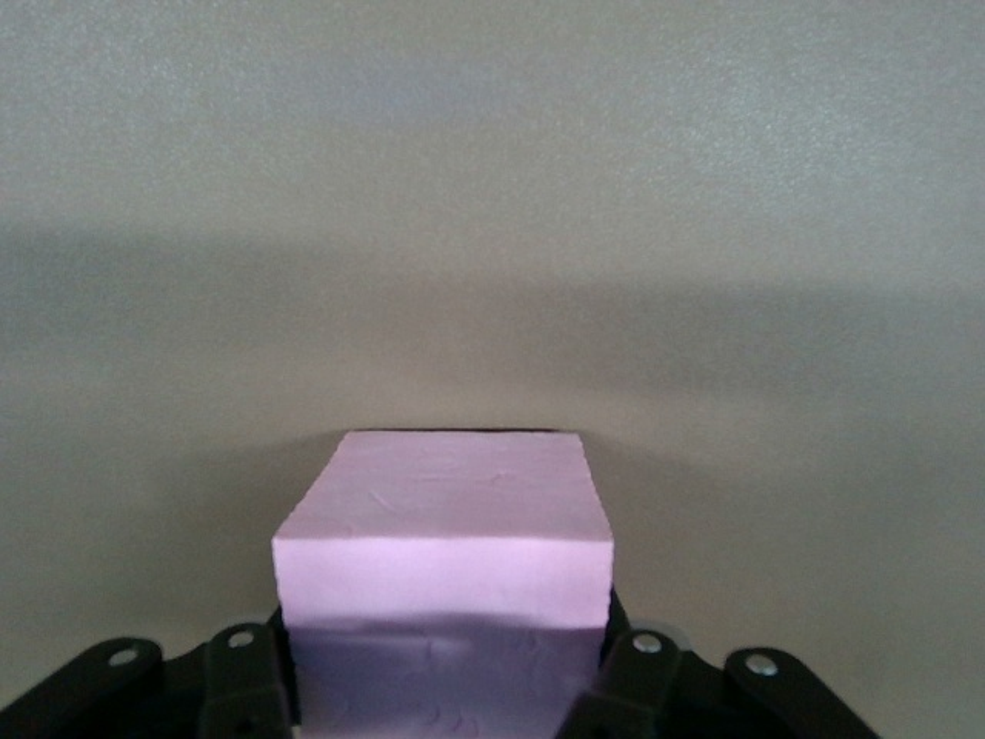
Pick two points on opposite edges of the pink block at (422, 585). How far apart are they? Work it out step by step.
Physical span: about 6.3 cm
Endpoints: (277, 585), (610, 585)
Span in the image = 610 - 277 = 333 px
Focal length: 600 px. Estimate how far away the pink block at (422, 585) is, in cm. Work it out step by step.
Distance = focal length * physical span / span in the image = 600 * 6.3 / 333 = 11.4 cm
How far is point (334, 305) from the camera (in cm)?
15.5
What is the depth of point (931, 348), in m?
0.17
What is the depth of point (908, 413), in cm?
17.8
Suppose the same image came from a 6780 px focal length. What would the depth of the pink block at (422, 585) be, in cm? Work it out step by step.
Distance = focal length * physical span / span in the image = 6780 * 6.3 / 333 = 128.3 cm
